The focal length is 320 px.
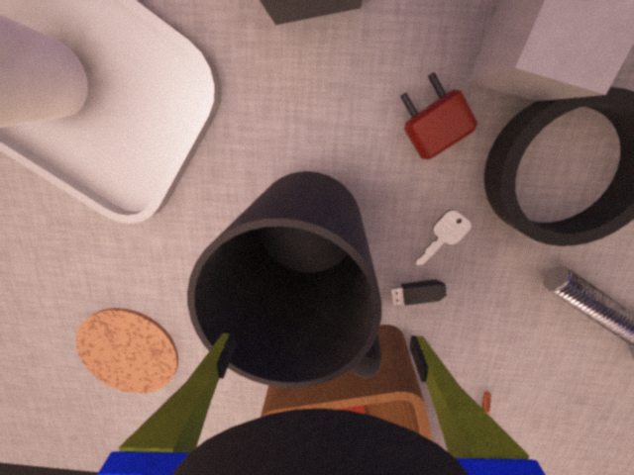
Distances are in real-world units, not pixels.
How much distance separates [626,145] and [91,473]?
2.577 metres

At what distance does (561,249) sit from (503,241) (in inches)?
1.63

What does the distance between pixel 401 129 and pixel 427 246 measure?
0.282 feet

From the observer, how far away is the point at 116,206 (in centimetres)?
23.6

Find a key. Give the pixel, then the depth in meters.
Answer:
(446,233), 0.229 meters

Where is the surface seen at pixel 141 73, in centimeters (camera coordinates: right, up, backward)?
(-11.2, 10.5, -20.5)

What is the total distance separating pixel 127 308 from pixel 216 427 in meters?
0.147

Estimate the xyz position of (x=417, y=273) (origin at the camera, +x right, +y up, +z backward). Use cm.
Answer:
(7.7, -2.8, -24.5)

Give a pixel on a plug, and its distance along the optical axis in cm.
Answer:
(418,292), 24.0 cm

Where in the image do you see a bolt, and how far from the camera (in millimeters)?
(591, 303), 218 millimeters

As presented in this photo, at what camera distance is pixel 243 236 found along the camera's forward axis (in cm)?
19.7

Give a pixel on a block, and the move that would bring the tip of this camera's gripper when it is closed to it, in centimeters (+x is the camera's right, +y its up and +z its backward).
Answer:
(555, 47), offset (10.3, 12.4, -1.8)

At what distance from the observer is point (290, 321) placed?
0.185m

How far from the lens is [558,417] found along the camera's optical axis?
0.284 meters

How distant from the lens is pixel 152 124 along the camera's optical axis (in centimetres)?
21.6

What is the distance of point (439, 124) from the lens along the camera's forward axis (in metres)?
0.195

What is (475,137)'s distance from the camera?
0.209 metres

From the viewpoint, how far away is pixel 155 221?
24.3 cm

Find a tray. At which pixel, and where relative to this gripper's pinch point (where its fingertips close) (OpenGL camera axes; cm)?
[119,106], offset (-13.3, 12.7, -8.9)

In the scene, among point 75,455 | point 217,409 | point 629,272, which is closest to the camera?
point 629,272

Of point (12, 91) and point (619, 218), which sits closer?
point (12, 91)

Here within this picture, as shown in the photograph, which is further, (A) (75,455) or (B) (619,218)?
(A) (75,455)

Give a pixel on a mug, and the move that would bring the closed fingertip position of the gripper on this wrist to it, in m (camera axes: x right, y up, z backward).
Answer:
(292, 286), offset (-0.019, 0.006, -0.098)
